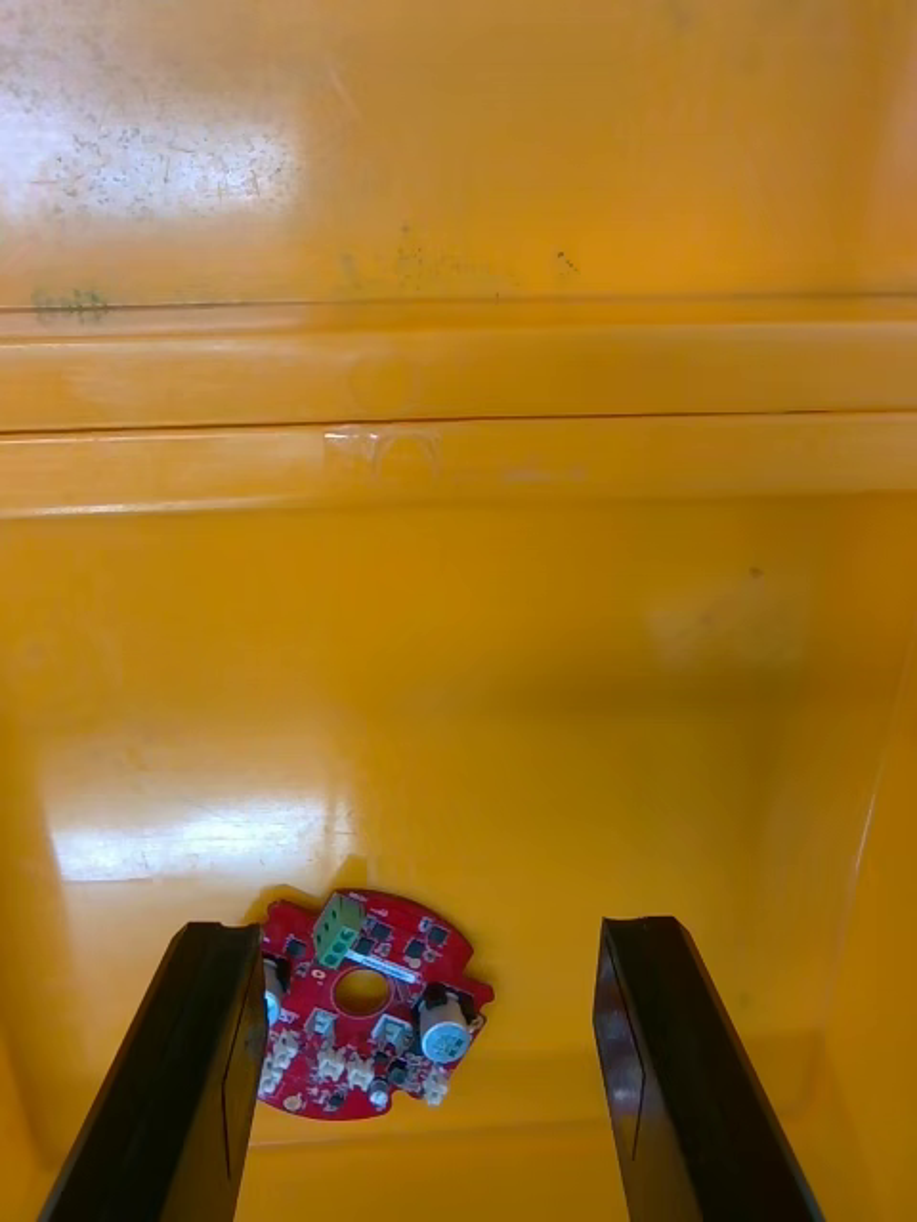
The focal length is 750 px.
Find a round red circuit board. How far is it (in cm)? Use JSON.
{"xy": [365, 1003], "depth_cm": 25.8}
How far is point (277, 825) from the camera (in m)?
0.236
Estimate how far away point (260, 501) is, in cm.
13.4
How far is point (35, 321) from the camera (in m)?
0.179
